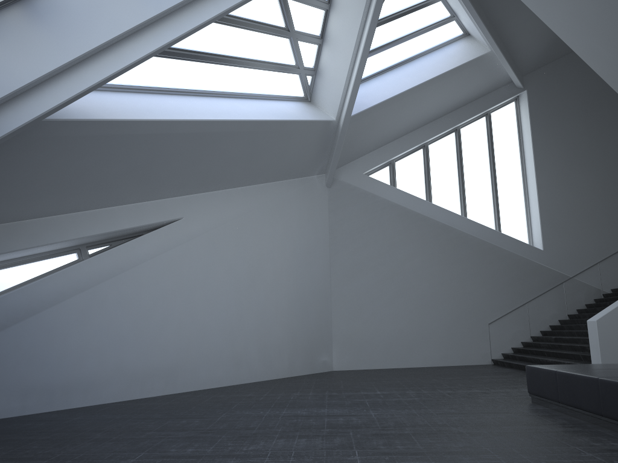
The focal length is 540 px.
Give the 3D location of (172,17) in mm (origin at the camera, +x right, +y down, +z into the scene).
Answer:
(-2146, -3384, 8441)

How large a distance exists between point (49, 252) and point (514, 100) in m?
16.8

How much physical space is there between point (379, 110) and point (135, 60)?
9.22 m

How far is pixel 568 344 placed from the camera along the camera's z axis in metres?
14.2

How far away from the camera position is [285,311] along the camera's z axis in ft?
46.4

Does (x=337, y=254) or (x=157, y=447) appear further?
(x=337, y=254)

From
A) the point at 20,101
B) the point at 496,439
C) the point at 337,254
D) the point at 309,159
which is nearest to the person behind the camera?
the point at 496,439

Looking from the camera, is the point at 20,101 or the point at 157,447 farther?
the point at 20,101

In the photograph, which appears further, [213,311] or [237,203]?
[237,203]

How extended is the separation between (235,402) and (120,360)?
2.32 metres

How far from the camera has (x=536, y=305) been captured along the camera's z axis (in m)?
17.8

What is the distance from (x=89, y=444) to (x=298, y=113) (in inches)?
391

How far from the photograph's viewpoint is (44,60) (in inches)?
291

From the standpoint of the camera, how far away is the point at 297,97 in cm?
1475

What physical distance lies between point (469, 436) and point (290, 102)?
10.5m

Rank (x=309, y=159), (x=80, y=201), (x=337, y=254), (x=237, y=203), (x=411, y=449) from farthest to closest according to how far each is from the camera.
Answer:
(x=337, y=254)
(x=309, y=159)
(x=237, y=203)
(x=80, y=201)
(x=411, y=449)

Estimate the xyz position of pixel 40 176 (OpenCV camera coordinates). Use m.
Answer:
(-4.33, -0.88, 8.63)

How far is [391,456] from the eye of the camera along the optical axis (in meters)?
5.05

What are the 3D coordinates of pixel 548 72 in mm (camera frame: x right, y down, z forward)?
(8812, -5878, 19709)

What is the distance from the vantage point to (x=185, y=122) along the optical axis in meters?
10.4

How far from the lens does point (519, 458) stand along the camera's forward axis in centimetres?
488

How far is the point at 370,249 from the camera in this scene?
16.7 metres

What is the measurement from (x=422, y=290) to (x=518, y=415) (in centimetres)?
971
